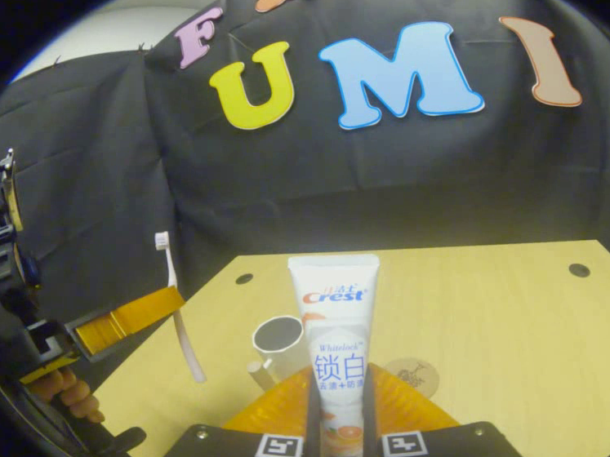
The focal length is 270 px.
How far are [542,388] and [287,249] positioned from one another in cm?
71.3

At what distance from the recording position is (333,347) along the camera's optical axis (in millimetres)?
110

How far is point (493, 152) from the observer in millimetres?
427

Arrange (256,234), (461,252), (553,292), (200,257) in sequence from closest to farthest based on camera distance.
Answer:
(553,292), (461,252), (256,234), (200,257)

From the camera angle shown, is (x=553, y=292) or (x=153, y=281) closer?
(x=553, y=292)

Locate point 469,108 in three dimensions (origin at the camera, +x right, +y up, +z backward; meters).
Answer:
(0.321, 0.295, -0.413)

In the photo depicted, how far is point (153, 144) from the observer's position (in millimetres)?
860

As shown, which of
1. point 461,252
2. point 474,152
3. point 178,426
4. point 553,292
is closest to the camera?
point 178,426

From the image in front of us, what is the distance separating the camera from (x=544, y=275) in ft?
1.188

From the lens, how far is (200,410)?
30.2 centimetres

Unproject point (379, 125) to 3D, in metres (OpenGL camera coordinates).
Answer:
(0.153, 0.261, -0.520)

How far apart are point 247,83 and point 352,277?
0.723 meters

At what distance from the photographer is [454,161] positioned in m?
0.477

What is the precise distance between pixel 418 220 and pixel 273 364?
1.526ft

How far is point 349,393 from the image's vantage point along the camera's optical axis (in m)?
0.107

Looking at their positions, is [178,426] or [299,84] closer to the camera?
[178,426]

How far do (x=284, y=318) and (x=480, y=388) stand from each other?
296 mm

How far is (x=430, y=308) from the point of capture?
1.331 feet

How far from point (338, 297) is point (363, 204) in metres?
0.529

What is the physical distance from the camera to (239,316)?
55.3 cm

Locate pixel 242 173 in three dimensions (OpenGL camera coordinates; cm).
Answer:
(-18.3, 18.2, -73.2)

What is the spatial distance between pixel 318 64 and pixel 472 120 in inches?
14.66

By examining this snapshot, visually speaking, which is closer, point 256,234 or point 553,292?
point 553,292
